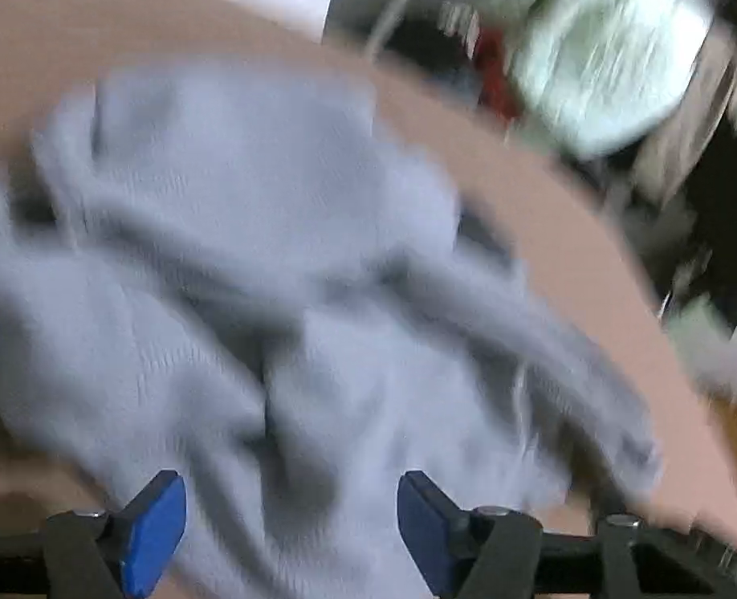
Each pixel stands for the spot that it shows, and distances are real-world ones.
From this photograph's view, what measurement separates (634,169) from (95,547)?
1.402m

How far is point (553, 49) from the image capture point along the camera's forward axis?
1058 mm

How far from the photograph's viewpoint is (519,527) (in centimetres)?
9.5

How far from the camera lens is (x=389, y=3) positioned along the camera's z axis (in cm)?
95.8

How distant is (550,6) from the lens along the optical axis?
1004 millimetres

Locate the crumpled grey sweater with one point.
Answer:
(197, 329)

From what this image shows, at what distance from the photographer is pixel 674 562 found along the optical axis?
8.3 centimetres

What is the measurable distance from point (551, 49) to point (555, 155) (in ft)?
0.741

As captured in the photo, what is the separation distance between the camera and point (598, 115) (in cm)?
112.3

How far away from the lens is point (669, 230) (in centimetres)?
146.6

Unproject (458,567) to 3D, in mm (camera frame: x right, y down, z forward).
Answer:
(17, 47, 98)

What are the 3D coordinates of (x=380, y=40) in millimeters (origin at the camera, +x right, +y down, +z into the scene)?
(34, -466, 1010)

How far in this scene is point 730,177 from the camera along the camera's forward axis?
134.5cm
